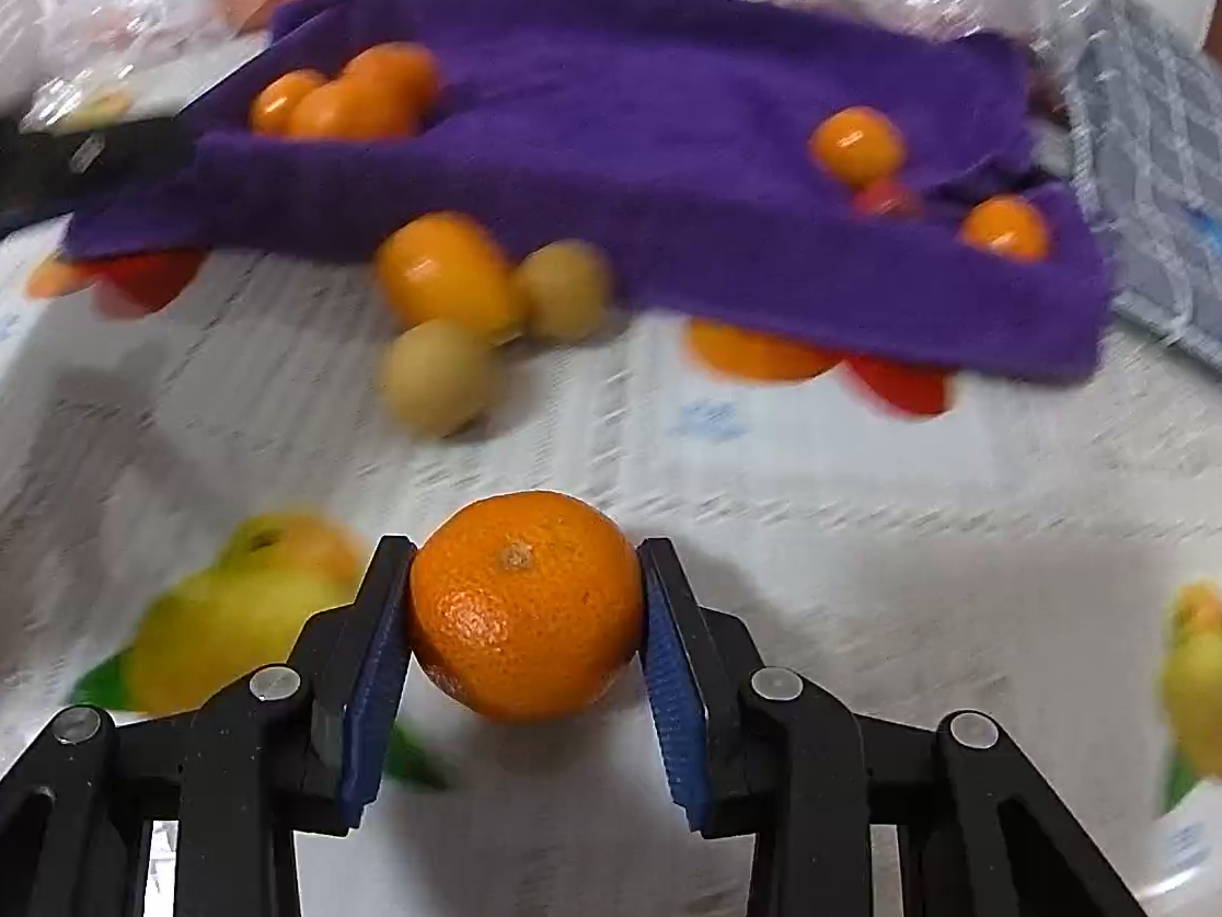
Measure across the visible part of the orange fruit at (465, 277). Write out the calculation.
Real size ≈ 3.9 cm
Opposite edges: (376, 259), (520, 289)
Apparent size = sqrt((520 - 376)^2 + (289 - 259)^2) = 147 px
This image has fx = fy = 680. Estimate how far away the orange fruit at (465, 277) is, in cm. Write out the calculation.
Depth = focal length * real size / apparent size = 680 * 3.9 / 147 = 18.0 cm
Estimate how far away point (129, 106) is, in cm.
32.8
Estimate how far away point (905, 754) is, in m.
0.067
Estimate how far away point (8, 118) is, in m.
0.089
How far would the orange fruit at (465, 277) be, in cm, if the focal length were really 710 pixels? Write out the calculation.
Depth = focal length * real size / apparent size = 710 * 3.9 / 147 = 18.8 cm
